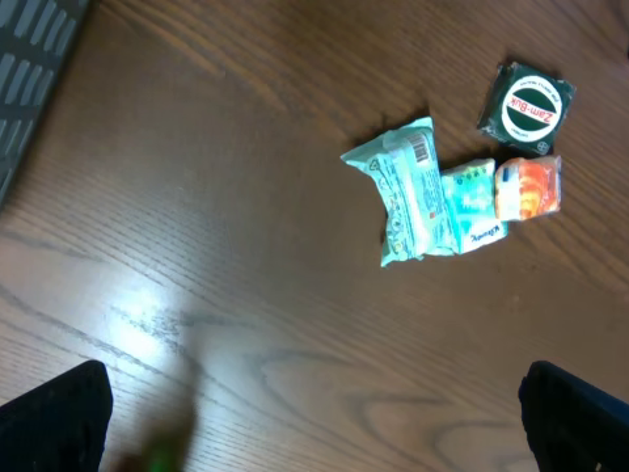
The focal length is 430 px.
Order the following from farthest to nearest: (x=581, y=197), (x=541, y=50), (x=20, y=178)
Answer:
(x=581, y=197), (x=541, y=50), (x=20, y=178)

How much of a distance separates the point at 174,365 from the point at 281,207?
171mm

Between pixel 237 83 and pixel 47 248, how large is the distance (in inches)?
8.05

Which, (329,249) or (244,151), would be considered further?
(329,249)

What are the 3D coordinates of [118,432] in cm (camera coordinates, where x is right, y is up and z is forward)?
(-17.8, -17.8, 38.2)

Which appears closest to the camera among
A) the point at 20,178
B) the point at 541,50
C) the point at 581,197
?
the point at 20,178

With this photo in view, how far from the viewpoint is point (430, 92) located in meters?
0.376

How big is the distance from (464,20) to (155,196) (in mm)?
306

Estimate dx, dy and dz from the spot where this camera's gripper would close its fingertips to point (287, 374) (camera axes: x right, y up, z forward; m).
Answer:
(-0.024, -0.097, 0.308)

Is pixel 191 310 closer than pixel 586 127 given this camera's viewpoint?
Yes

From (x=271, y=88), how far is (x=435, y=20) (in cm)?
15.4

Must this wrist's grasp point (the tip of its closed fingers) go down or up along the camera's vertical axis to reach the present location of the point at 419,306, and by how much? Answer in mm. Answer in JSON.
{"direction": "down", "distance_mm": 34}

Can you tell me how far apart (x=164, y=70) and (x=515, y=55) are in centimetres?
30.7

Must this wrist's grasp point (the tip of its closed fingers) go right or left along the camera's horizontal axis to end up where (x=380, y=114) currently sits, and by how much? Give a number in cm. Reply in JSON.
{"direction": "right", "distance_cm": 5.9}

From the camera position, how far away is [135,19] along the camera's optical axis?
0.322 m

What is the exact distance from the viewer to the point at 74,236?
0.344 m

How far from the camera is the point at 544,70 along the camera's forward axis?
39.3 cm

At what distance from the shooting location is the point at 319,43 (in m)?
0.351

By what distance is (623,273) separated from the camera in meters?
0.456

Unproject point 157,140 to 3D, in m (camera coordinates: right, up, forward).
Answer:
(-0.127, 0.077, 0.342)

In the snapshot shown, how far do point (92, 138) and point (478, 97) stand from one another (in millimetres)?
332

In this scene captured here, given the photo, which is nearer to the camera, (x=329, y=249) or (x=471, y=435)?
(x=329, y=249)

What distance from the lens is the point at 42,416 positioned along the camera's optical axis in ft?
0.232

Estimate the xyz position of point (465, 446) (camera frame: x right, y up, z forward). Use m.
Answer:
(0.164, -0.228, 0.459)

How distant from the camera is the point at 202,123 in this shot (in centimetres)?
34.6

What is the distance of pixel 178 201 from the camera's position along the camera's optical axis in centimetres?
35.4

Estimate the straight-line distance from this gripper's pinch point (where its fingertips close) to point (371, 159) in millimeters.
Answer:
271
